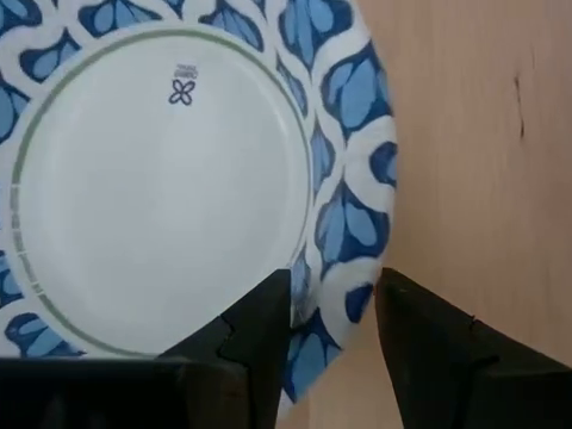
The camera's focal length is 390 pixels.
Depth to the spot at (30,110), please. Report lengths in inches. 6.4 in
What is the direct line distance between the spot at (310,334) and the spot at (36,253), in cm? 12.6 cm
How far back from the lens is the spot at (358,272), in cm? 9.2 cm
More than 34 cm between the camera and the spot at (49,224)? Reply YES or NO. NO
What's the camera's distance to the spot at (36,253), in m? 0.160 m
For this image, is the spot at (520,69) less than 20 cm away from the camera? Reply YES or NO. YES
